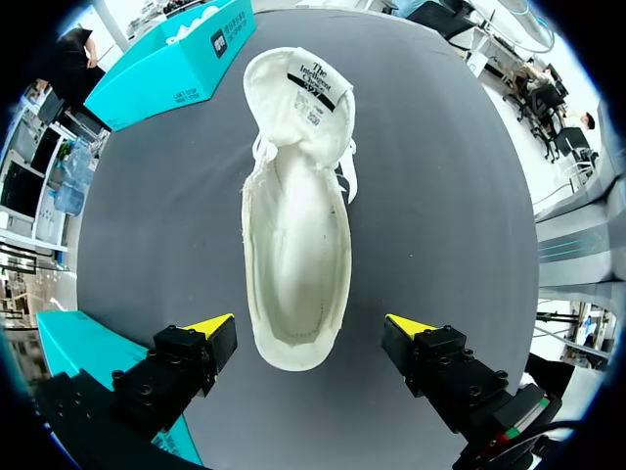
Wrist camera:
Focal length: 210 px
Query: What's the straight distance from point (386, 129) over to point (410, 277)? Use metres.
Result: 0.206
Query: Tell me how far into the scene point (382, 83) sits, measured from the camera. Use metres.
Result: 0.274
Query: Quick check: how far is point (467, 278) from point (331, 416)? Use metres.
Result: 0.255
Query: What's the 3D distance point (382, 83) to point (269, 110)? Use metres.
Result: 0.297
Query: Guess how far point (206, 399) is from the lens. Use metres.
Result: 0.191
